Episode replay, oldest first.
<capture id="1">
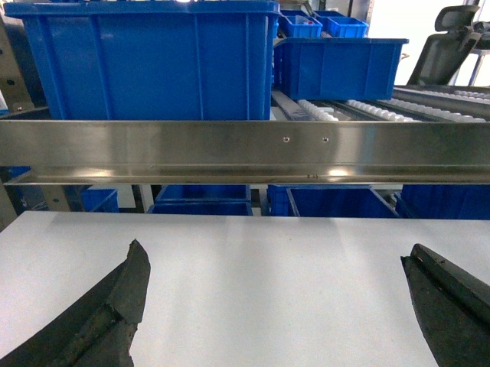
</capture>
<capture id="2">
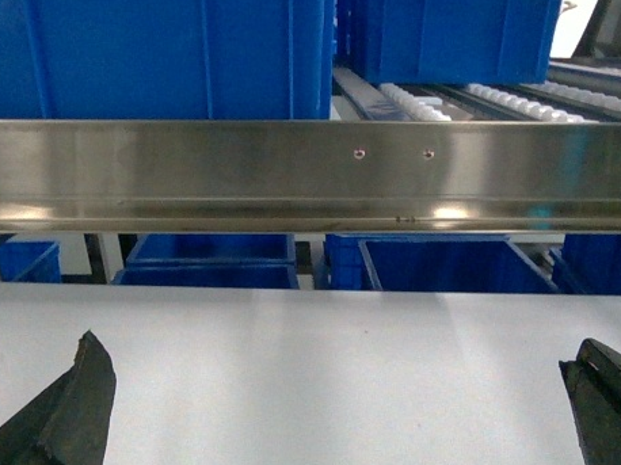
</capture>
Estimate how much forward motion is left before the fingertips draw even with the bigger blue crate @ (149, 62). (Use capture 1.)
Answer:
The forward distance from the fingertips along the tool axis to the bigger blue crate @ (149, 62) is 382 mm.
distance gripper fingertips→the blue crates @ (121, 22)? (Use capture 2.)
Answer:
Measured from the fingertips, the blue crates @ (121, 22) are 408 mm away.
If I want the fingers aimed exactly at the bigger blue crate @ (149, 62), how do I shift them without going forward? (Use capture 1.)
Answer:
To line the gripper up with the bigger blue crate @ (149, 62), it should move 147 mm to the left and 7 mm up.
